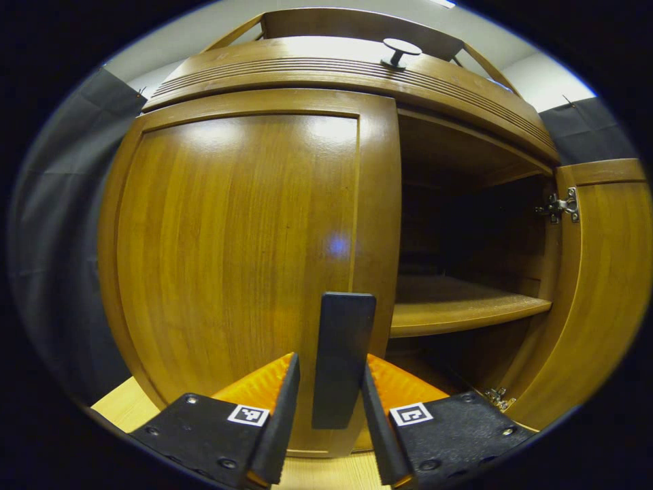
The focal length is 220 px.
Q: Estimate how far the surface at (x=283, y=155) lies from the surface at (x=341, y=301) in the physical scene. In cm, please. Return JSON.
A: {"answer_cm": 12.0}
Q: How much distance lies between the surface at (x=332, y=364) and the surface at (x=167, y=227), point to point in cm? Return JSON.
A: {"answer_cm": 16.7}
Q: Relative to the camera, is the surface at (x=341, y=301) nearer than the surface at (x=328, y=97)? Return JSON.
A: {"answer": true}
Q: the depth at the surface at (x=303, y=213) in cm? Return JSON.
A: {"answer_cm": 14.9}
Q: distance camera the surface at (x=283, y=262)
In cm, please. Return JSON.
A: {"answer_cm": 14.9}
Q: Does the surface at (x=283, y=155) or the surface at (x=332, y=364) sit farther from the camera? Return JSON.
A: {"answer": "surface at (x=283, y=155)"}
Q: At what distance from the camera does the surface at (x=167, y=227) appear in cm? Return JSON.
A: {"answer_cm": 14.2}
